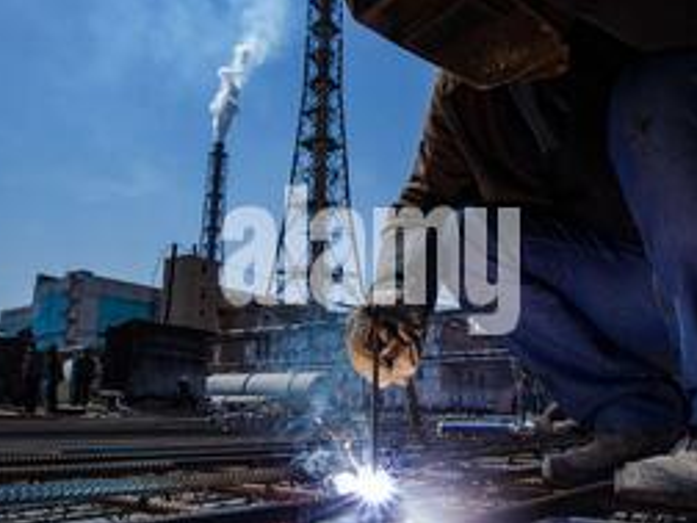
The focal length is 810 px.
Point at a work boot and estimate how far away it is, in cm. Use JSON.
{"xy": [604, 457], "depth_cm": 136.0}
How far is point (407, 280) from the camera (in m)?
1.498
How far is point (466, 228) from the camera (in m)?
1.596
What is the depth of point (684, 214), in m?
1.010
